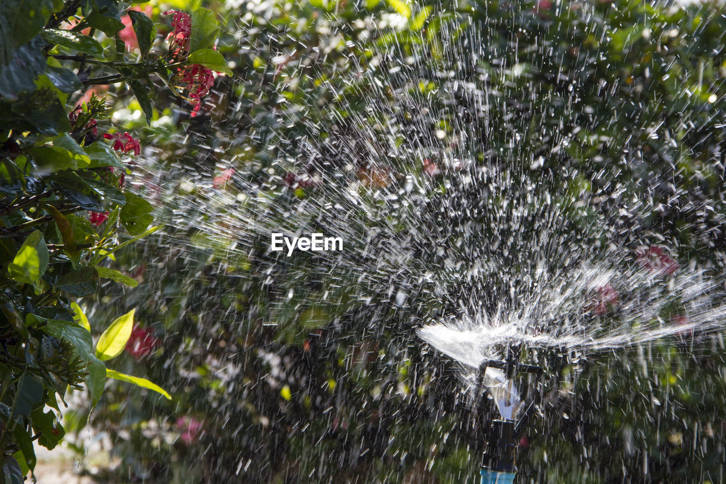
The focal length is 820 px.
Q: Distance from the red flower at (197, 83) to the yellow-green leaf at (137, 382)? Give it in m.
A: approx. 0.190 m
